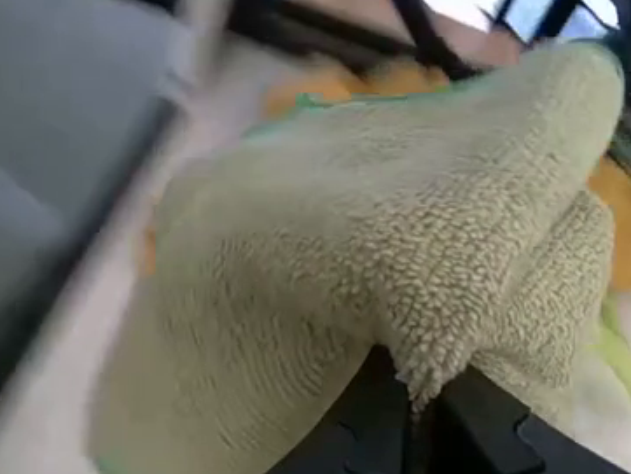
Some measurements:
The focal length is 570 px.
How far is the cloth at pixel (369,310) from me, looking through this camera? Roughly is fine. about 10 centimetres
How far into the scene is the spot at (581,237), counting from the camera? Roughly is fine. about 11 centimetres
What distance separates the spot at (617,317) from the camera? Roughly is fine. about 45 centimetres
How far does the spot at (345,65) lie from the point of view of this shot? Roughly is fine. about 57 centimetres
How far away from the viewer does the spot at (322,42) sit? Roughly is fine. about 57 centimetres
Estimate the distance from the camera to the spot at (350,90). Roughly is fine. about 55 centimetres
